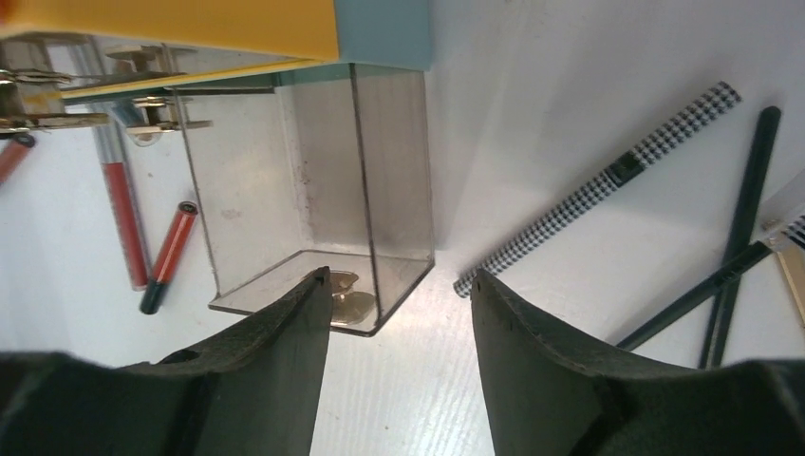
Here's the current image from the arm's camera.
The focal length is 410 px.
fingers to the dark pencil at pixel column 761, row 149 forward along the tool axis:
26 mm
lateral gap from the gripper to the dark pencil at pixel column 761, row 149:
right by 123 mm
